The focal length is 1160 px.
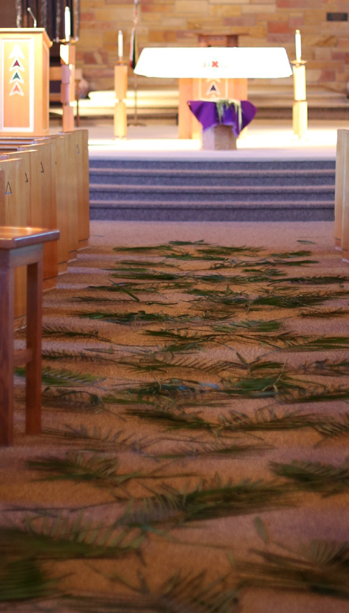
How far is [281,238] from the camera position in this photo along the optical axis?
6.90 metres

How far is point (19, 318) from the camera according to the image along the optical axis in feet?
14.8

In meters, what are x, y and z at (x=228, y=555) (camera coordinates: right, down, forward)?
(0.11, 0.50, 2.37)

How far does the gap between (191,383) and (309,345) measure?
0.67m

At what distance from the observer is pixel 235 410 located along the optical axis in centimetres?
338

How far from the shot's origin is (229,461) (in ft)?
9.63

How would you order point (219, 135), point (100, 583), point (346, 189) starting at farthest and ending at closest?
point (219, 135), point (346, 189), point (100, 583)

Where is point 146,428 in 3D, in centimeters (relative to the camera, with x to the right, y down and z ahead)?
(-8, 33, 322)

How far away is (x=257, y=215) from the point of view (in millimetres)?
7714

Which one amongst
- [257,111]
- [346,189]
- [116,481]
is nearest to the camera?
[116,481]

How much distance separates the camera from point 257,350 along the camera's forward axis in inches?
161

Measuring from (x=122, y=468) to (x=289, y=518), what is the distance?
1.67 ft

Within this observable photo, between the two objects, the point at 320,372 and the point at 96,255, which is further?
the point at 96,255

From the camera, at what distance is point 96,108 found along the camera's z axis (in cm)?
1413

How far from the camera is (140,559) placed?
2357 mm

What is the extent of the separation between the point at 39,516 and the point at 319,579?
2.18ft

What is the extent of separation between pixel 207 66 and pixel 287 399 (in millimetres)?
6192

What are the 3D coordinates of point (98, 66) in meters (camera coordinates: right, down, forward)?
(-0.99, -3.10, 14.82)

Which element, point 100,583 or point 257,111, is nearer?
point 100,583

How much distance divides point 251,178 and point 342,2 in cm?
735

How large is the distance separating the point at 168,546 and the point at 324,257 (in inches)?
156

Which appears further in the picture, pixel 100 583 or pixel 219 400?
pixel 219 400

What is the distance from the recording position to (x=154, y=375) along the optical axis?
12.4 ft
